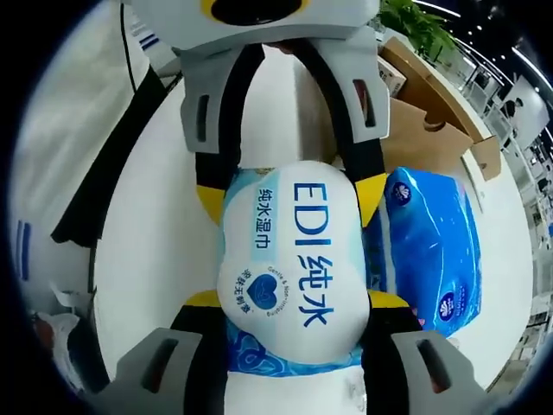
### What's the length of the vector from the spot at pixel (x=144, y=147) to the spot at pixel (x=255, y=93), in mm?
179

### The spot at pixel (x=144, y=147) vs the spot at pixel (x=255, y=93), which is nearer the lens?
spot at pixel (x=144, y=147)

### Who is nearer to the camera, the spot at pixel (x=160, y=211) or the spot at pixel (x=340, y=214)?
spot at pixel (x=340, y=214)

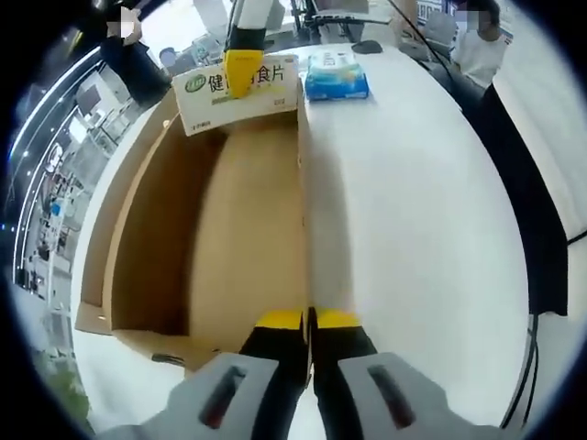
### What's the length of the vector from the spot at pixel (x=465, y=268) to the spot at pixel (x=289, y=245), in mm?
176

### The spot at pixel (x=208, y=72) vs the spot at pixel (x=460, y=270), which is nearer the lens?
spot at pixel (x=208, y=72)

### Who is nearer to the camera, the spot at pixel (x=465, y=268) or the spot at pixel (x=187, y=277)?
spot at pixel (x=465, y=268)

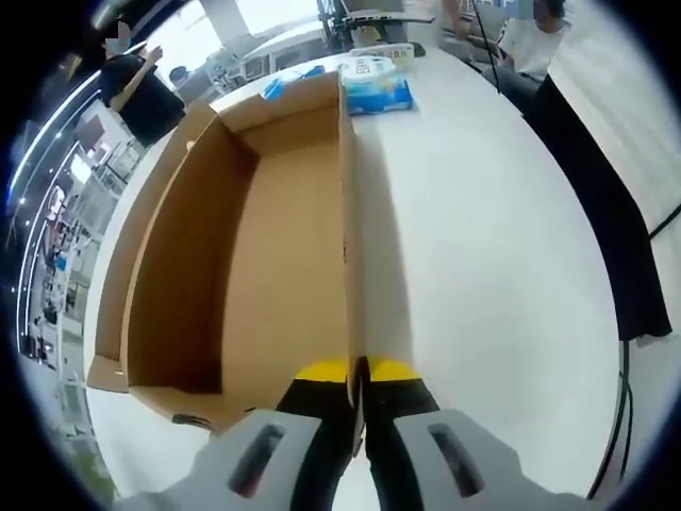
### What's the length of the vector from the spot at pixel (x=320, y=417) to the spot at pixel (x=364, y=275), in mm?
123

### The spot at pixel (x=414, y=204) vs the spot at pixel (x=267, y=78), which is nearer the lens?
spot at pixel (x=414, y=204)

### Who is nearer to the camera, the spot at pixel (x=320, y=417) or the spot at pixel (x=448, y=118)?
spot at pixel (x=320, y=417)

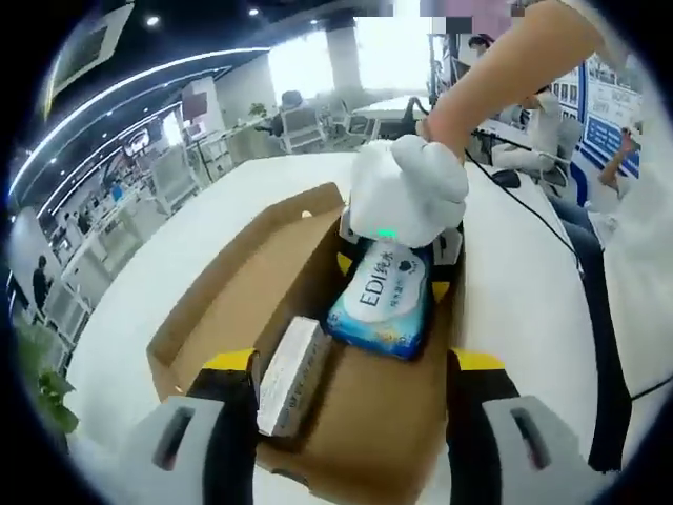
### What's the length of the vector from the spot at pixel (x=286, y=157) to the spot at pixel (x=402, y=396), in mm?
907

### The spot at pixel (x=402, y=396) vs the spot at pixel (x=238, y=302), which is nearer the lens?
spot at pixel (x=402, y=396)

### Who is nearer to the camera, the spot at pixel (x=305, y=250) or the spot at pixel (x=303, y=69)?
spot at pixel (x=305, y=250)

